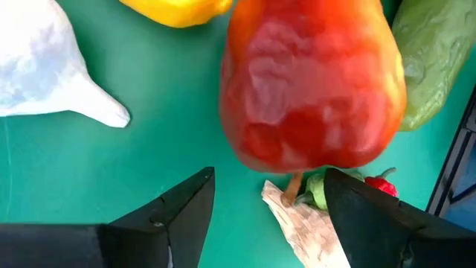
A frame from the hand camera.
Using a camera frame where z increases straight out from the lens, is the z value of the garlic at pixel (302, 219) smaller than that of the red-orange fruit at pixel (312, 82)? no
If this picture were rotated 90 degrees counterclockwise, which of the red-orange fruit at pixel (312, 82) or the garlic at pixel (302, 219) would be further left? the red-orange fruit
